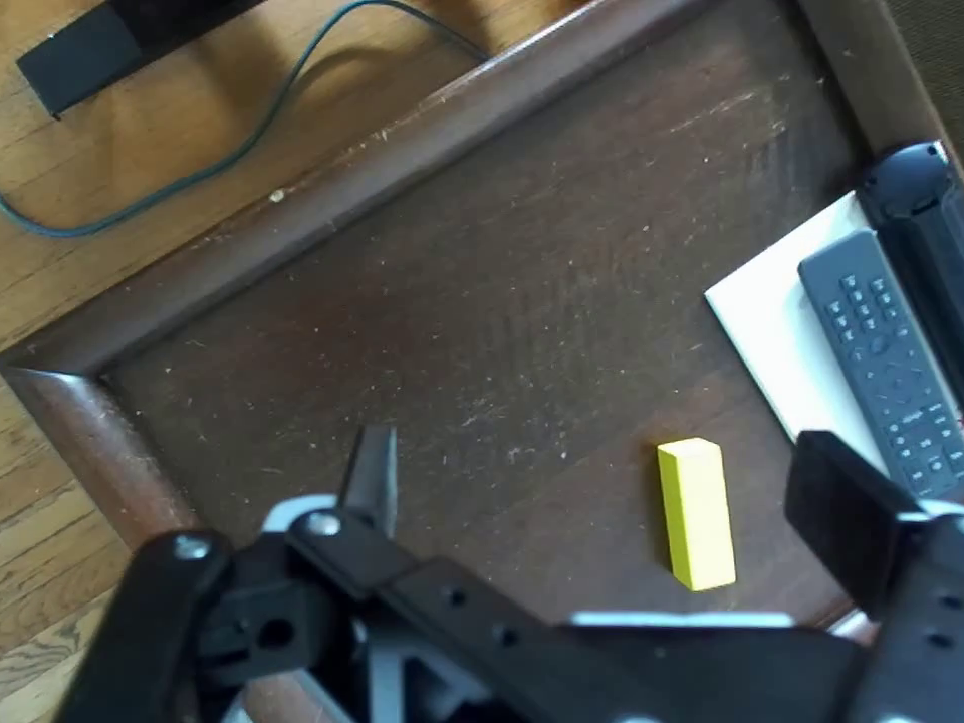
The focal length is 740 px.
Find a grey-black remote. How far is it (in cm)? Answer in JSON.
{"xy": [887, 363], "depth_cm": 42.6}
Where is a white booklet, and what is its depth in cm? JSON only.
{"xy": [791, 321], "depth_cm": 44.2}
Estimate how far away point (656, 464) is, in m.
0.441
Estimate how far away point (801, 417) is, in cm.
44.8
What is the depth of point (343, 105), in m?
1.036
